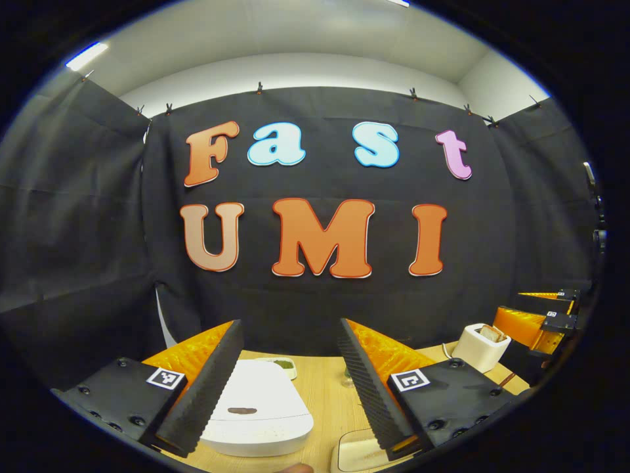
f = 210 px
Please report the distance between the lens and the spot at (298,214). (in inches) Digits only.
28.8
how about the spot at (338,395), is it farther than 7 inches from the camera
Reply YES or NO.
YES
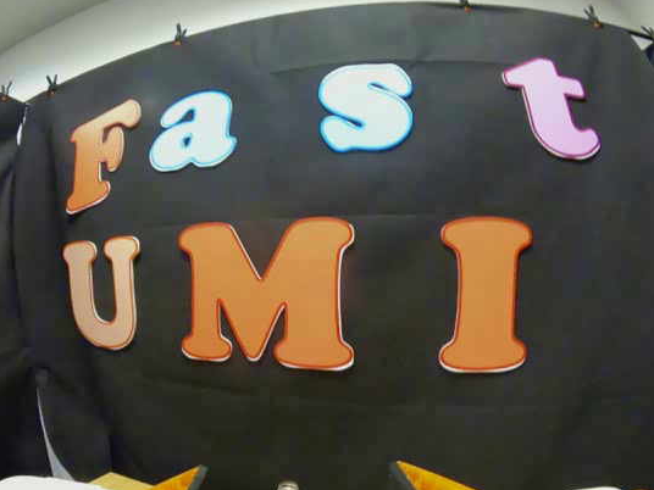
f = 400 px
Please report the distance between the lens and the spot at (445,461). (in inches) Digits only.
24.2
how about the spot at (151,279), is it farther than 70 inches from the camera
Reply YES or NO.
NO
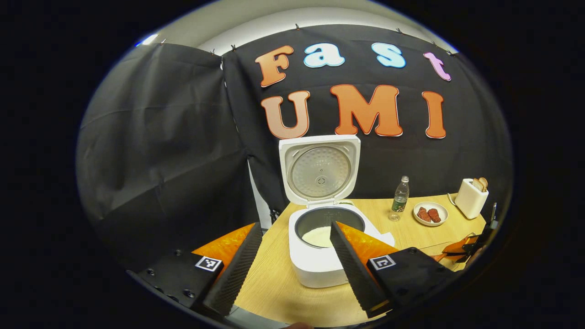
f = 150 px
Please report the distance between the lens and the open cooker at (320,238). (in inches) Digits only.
16.5
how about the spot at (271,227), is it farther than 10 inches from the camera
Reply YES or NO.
YES
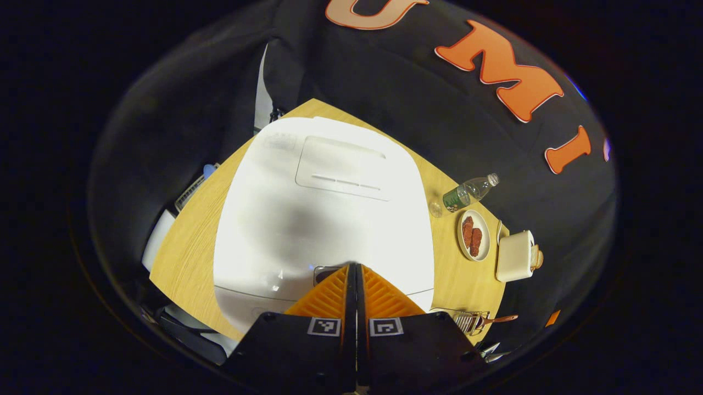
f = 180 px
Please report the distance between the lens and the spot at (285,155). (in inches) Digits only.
7.5
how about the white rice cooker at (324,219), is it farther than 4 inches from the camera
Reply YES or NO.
YES
